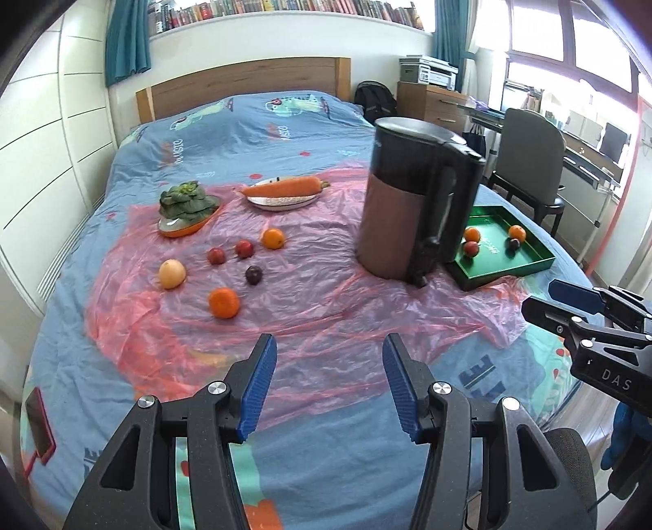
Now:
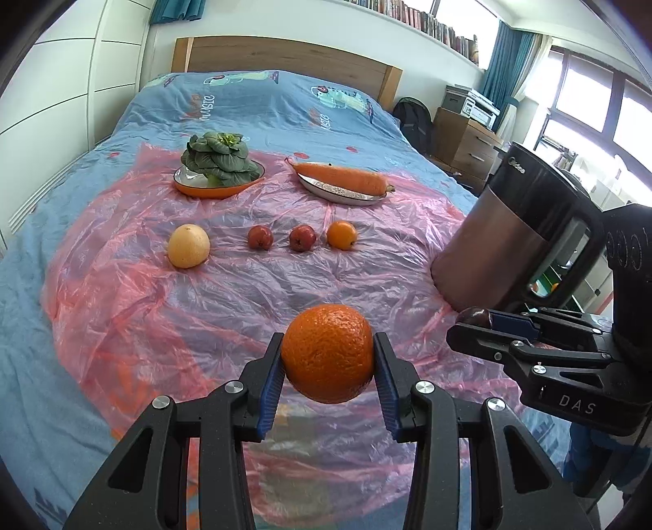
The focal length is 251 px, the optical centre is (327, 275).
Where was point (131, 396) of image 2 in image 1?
[144, 364]
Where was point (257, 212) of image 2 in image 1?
[214, 238]
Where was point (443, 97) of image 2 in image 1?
[399, 71]
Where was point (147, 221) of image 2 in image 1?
[144, 264]
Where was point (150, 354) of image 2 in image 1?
[154, 339]
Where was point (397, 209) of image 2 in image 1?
[328, 202]
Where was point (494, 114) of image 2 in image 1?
[453, 73]
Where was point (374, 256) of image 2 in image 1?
[297, 248]
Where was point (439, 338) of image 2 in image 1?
[344, 300]
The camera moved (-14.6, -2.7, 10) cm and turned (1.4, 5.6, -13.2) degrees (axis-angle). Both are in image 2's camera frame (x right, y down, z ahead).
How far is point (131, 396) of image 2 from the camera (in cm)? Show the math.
In image 1: (144, 364)
Lens distortion: too large to triangulate
Depth by eye ≈ 13.2 cm
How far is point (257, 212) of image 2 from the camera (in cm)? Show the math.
In image 1: (214, 238)
Lens distortion: too large to triangulate
Depth by eye ≈ 33.8 cm
